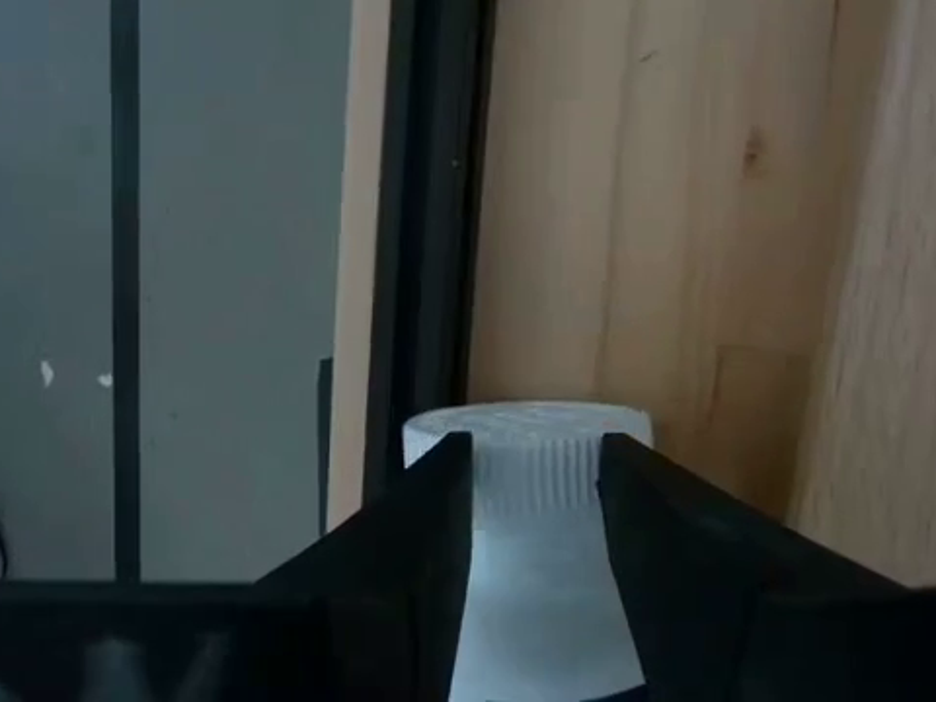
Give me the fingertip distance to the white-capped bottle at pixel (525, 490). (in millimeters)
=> 6 mm
